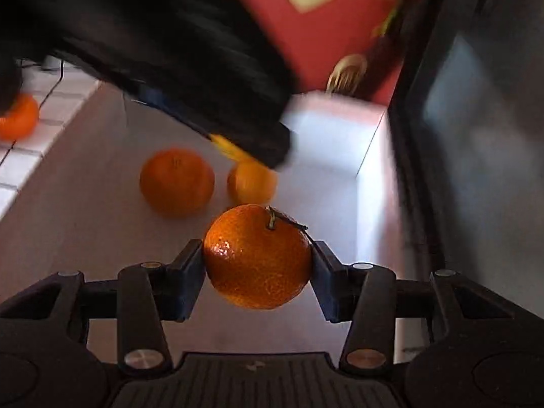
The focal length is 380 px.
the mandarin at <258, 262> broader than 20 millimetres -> yes
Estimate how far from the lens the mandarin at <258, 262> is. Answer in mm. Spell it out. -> one hundred seventeen millimetres
